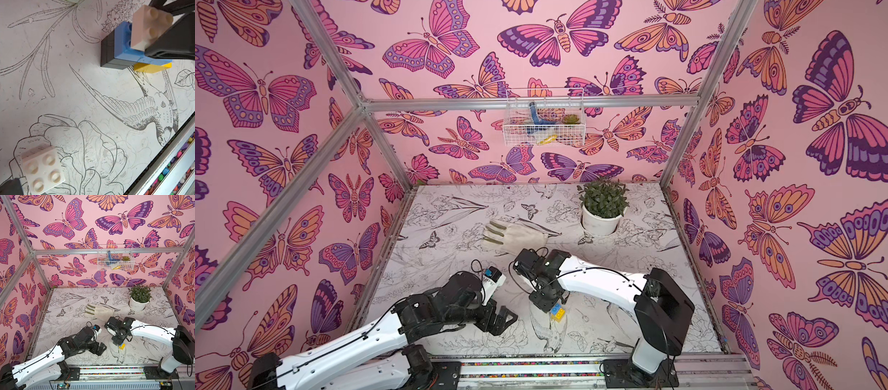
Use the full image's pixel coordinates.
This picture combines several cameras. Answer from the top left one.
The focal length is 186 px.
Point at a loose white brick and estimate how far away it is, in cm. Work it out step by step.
Location: (43, 172)
Opposite edges: (34, 147), (49, 189)
Size in the image = sqrt((49 - 34)^2 + (189 - 147)^2) = 45 px
Physical size ≈ 4.2 cm
Depth = focal length * physical size / size in the image = 186 * 4.2 / 45 = 17.4 cm
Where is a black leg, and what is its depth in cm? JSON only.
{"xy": [108, 53], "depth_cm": 21.2}
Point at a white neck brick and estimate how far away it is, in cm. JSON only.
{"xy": [152, 24], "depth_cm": 15.8}
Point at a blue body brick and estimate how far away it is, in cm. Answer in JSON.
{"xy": [123, 42], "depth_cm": 18.2}
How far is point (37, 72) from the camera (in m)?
0.200
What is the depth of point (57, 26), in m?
0.215
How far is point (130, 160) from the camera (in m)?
0.231
